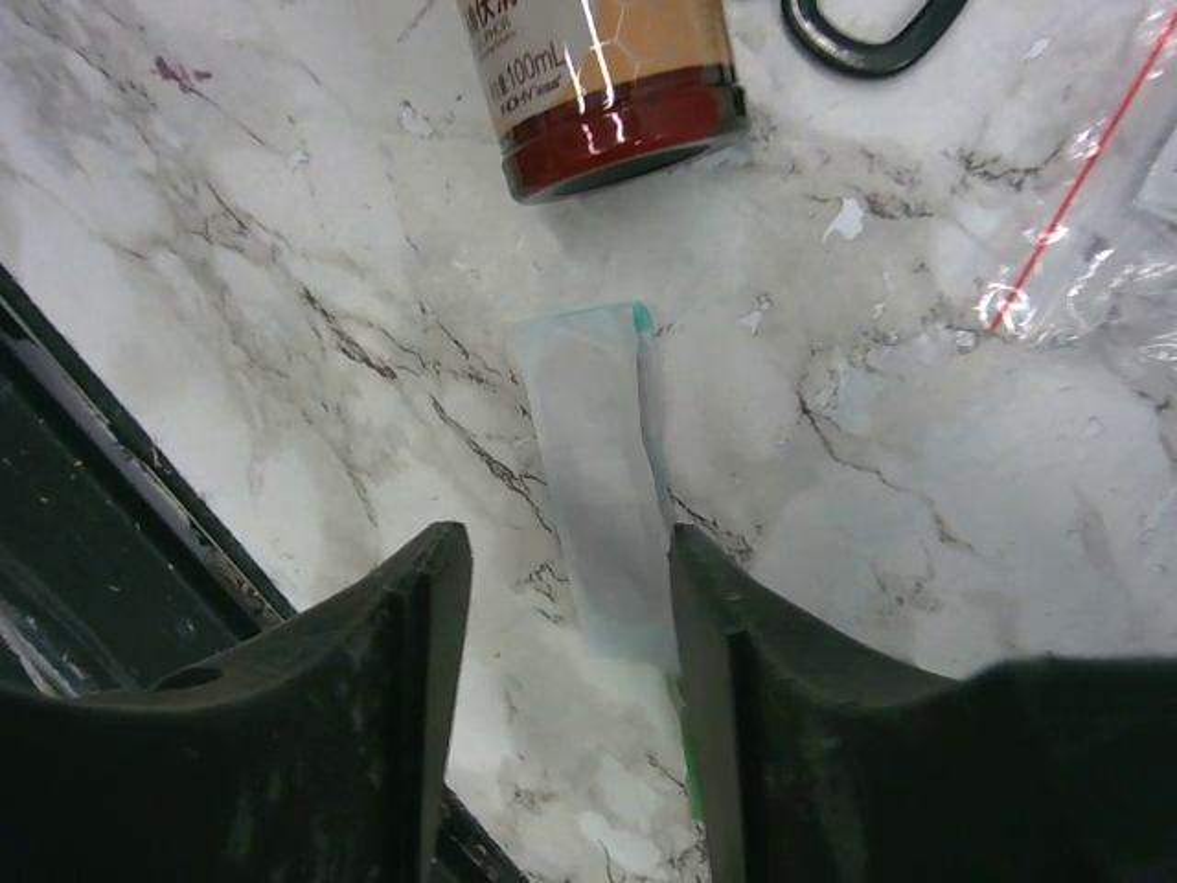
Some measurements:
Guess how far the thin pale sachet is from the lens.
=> Approx. 6.9 inches.
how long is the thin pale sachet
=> Approx. 3.6 inches.
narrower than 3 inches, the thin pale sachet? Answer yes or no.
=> Yes.
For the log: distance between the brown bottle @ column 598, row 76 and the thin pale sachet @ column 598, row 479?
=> Approx. 3.7 inches.
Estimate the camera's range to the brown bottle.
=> Approx. 4.3 inches.
